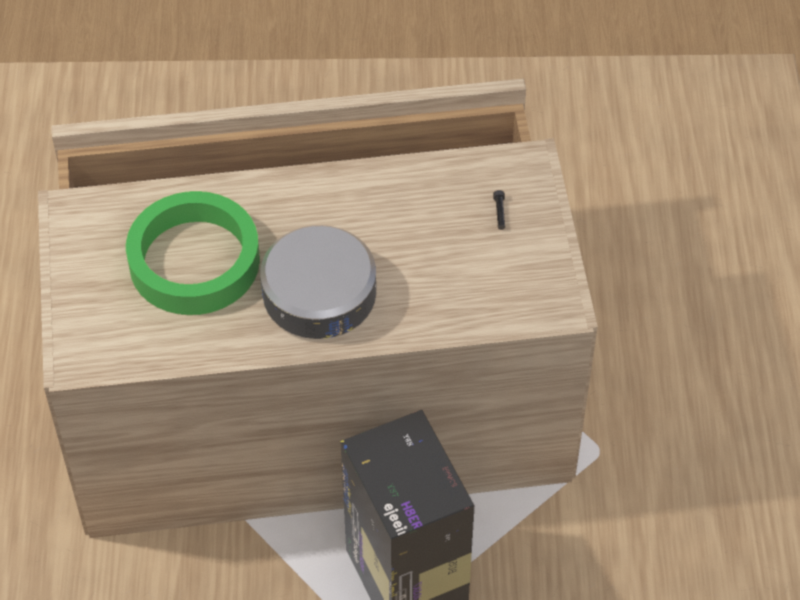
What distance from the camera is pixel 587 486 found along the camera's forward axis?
1.60m

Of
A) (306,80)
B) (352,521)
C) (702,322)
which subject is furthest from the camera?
(306,80)

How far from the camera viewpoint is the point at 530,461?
156.3cm

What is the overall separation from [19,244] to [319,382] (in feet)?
1.45

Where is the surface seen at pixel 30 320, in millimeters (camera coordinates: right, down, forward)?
(-326, 18, 1695)

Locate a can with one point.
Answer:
[318,282]

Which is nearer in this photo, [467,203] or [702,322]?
[467,203]

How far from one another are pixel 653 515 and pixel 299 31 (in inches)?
68.89

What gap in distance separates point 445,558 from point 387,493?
0.263ft

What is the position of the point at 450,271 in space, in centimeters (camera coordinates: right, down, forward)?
(3.8, -2.1, 145.1)

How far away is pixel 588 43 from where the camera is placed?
3159mm

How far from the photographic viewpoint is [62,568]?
1.55 metres

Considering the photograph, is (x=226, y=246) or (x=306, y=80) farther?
(x=306, y=80)

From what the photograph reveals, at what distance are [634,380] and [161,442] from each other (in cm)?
43.1

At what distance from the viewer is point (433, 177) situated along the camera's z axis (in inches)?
59.19

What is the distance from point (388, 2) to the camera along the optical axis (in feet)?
10.54

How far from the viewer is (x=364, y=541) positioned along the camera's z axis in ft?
4.84

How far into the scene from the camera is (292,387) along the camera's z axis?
4.681ft
